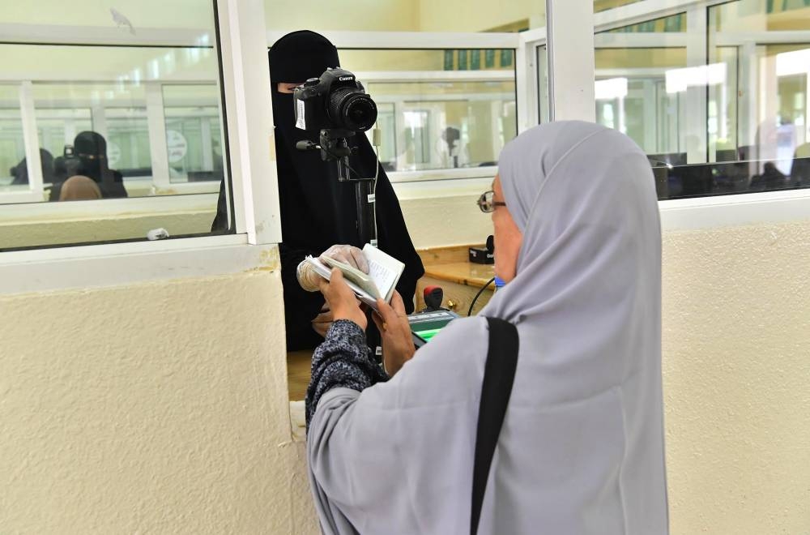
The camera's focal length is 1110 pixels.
depth at the camera tripod: 7.0 ft.
